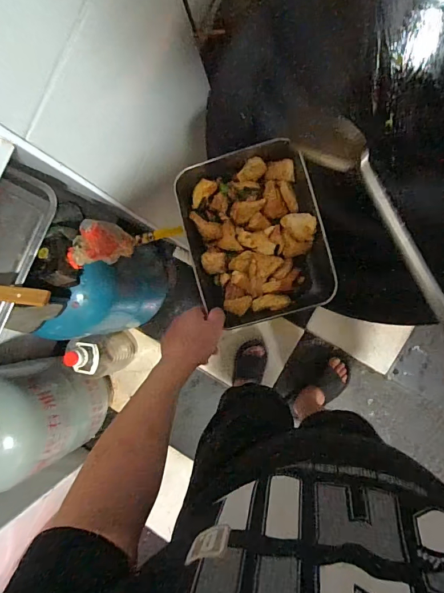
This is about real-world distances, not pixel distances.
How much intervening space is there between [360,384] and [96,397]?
85.6cm

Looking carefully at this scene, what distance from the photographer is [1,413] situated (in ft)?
3.010

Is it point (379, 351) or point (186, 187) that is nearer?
point (186, 187)

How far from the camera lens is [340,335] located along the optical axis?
1.267 meters

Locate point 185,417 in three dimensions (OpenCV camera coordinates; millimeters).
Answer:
(-125, 412, 1306)

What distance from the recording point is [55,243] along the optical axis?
77.8 cm

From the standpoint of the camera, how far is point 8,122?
1.477 ft

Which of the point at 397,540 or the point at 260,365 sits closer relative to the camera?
the point at 397,540

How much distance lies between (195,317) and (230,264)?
0.356 ft

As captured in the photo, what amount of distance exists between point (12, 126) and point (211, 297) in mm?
340

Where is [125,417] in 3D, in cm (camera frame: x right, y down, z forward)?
(-11.3, 14.1, 44.9)

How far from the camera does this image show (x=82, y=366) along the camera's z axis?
1.129 meters

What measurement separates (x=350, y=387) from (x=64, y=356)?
0.881 metres

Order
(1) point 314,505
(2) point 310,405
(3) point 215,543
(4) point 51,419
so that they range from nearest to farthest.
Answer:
(3) point 215,543
(1) point 314,505
(4) point 51,419
(2) point 310,405

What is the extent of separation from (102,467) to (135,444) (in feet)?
0.138

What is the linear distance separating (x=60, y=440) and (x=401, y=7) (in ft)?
3.990

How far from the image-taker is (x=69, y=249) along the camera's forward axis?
2.567 ft

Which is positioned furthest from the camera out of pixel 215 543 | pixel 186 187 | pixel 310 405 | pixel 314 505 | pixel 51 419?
pixel 310 405

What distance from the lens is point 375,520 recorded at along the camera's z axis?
279mm

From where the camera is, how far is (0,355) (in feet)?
3.291

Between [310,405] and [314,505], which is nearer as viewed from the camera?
[314,505]

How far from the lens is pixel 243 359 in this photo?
1.294 m

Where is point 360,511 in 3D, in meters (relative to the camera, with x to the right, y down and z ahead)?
(0.103, 0.159, 0.285)
